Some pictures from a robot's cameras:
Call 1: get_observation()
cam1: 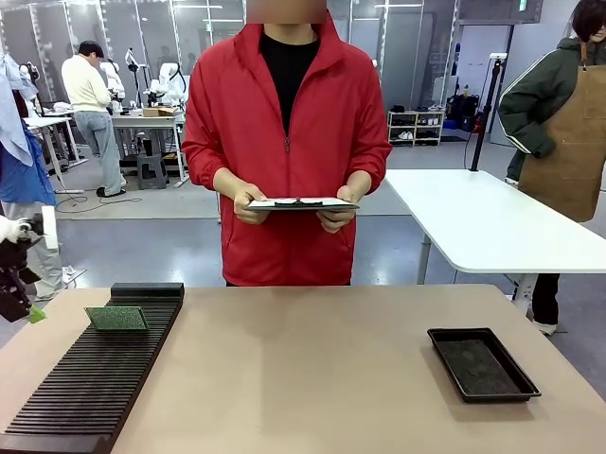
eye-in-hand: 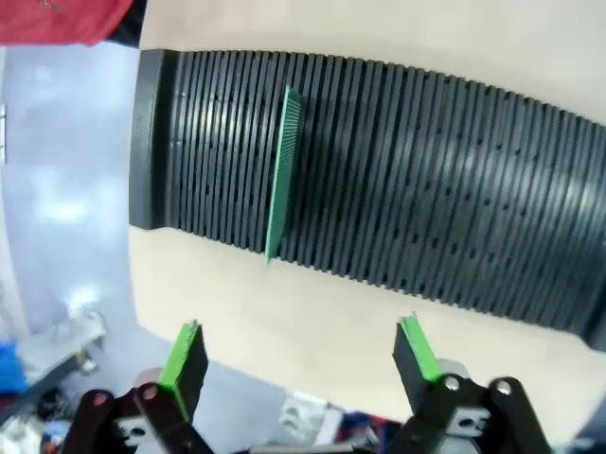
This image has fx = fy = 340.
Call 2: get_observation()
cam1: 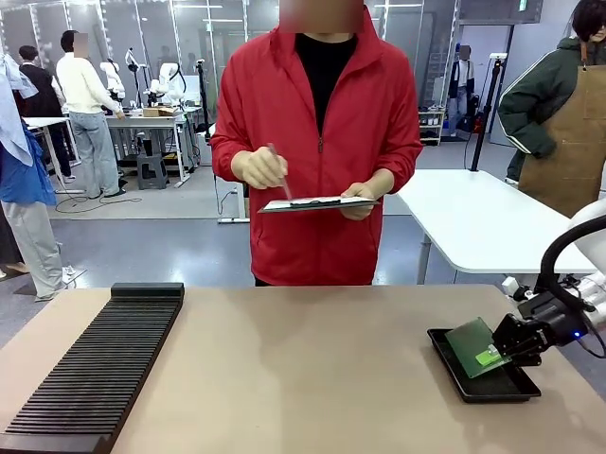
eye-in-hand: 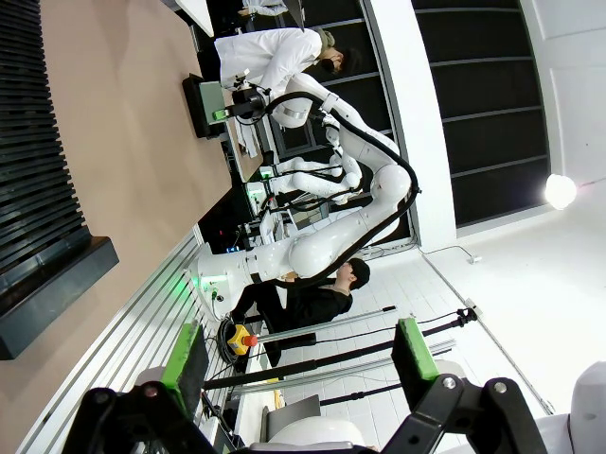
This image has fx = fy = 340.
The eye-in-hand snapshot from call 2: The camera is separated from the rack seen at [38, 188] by 23.8 cm.
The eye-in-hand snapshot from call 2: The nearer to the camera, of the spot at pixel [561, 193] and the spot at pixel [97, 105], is the spot at pixel [97, 105].
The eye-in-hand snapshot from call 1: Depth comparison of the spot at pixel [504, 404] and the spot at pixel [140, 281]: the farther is the spot at pixel [140, 281].
